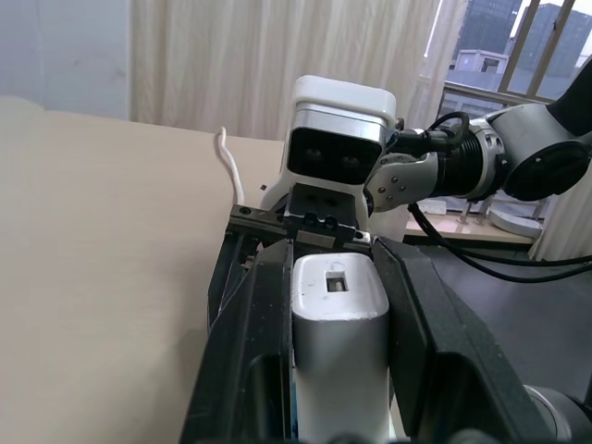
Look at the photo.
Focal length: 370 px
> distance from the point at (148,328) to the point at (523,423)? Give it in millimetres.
Around 184 millimetres.
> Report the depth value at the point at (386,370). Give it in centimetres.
The camera is 8.3 centimetres from the point at (386,370).
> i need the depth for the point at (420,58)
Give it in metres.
About 1.231 metres from the camera.
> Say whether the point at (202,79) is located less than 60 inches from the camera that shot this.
yes
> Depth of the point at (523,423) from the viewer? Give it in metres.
0.051 metres or so.
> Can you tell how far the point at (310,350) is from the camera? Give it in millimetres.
79 millimetres or so.
